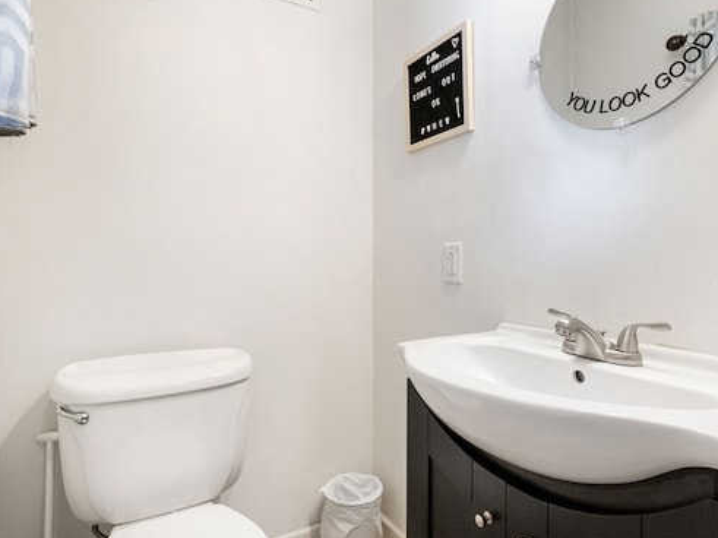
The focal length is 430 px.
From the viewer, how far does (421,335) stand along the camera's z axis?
1.38m

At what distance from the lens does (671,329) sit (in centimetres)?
75

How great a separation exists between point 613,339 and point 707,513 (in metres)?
0.45

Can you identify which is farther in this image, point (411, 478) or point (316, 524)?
point (316, 524)

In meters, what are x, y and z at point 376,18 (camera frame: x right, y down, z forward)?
(0.07, -0.94, 1.61)

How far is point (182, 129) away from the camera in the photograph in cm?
132

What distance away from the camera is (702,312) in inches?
28.4

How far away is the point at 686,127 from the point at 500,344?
53 centimetres

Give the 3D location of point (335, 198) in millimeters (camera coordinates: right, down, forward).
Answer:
(-83, -259, 1566)

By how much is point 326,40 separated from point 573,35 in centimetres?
91

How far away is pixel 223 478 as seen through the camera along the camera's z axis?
114cm

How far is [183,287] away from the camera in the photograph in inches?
52.3

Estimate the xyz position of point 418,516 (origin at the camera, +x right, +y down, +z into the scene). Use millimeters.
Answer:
(123, 503, 867)

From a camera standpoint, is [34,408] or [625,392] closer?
[625,392]

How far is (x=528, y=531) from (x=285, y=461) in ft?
3.48

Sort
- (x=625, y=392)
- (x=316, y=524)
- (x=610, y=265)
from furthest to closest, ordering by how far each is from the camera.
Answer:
(x=316, y=524) > (x=610, y=265) > (x=625, y=392)

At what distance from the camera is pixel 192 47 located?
1329mm

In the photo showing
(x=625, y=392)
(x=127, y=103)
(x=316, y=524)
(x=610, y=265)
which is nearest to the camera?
(x=625, y=392)

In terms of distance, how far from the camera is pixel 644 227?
80 centimetres

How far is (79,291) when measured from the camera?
47.4 inches

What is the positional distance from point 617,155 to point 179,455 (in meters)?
1.20

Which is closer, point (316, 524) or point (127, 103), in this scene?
point (127, 103)

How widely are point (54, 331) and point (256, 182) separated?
71cm
